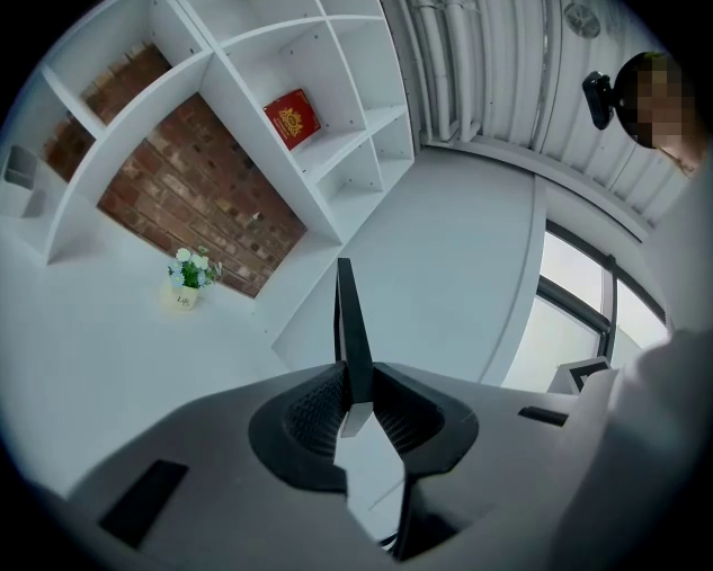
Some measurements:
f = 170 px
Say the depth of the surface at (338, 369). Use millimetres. 89
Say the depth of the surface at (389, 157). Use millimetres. 863
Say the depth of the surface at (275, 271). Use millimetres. 781
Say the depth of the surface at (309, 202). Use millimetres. 542
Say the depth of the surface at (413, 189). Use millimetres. 1171
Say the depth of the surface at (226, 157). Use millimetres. 440
